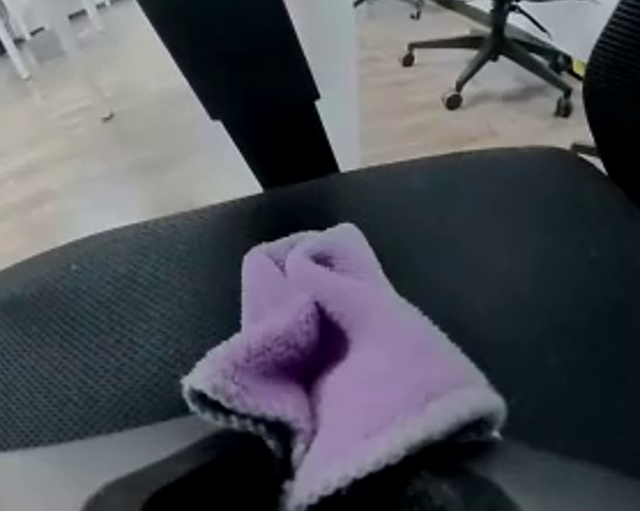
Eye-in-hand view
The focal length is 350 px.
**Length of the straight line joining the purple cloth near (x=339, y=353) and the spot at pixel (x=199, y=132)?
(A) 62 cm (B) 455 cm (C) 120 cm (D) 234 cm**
(C) 120 cm

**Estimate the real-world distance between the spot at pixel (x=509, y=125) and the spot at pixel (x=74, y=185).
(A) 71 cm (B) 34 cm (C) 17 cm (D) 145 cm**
(D) 145 cm

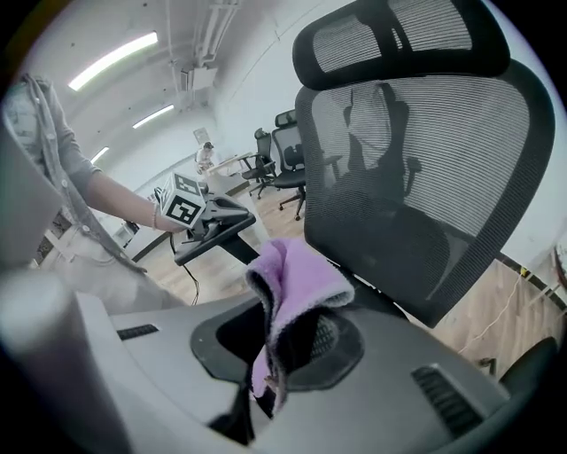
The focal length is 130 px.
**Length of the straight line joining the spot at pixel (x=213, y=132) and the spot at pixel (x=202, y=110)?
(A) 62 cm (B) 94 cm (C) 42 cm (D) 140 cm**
(B) 94 cm

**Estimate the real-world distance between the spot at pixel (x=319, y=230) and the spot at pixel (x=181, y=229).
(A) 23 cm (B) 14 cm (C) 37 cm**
(C) 37 cm

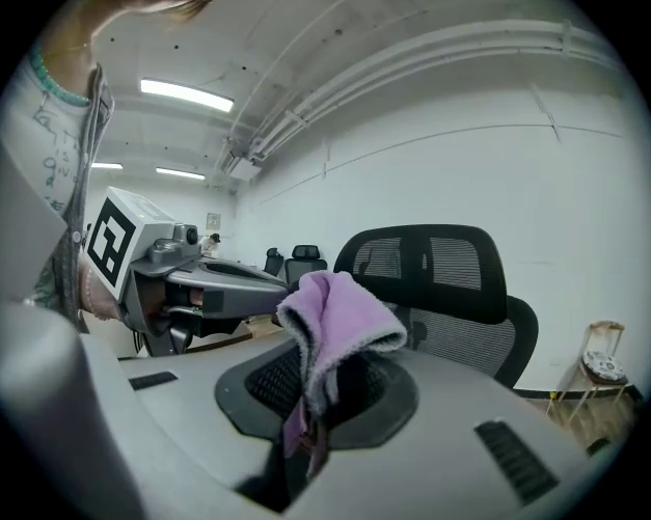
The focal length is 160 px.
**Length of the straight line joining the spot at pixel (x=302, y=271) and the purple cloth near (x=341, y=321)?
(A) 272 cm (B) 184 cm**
(B) 184 cm

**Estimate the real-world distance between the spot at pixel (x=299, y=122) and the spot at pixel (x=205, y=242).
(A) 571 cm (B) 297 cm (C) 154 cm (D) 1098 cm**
(B) 297 cm

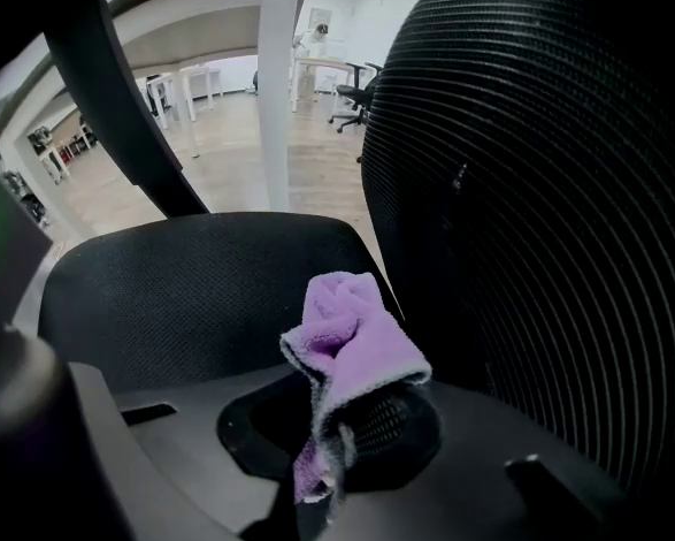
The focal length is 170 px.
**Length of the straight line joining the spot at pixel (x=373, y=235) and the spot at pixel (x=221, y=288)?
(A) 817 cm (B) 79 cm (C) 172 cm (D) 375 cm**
(B) 79 cm

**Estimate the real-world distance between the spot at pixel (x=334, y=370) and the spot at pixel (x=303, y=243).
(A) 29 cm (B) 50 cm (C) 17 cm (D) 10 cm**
(D) 10 cm

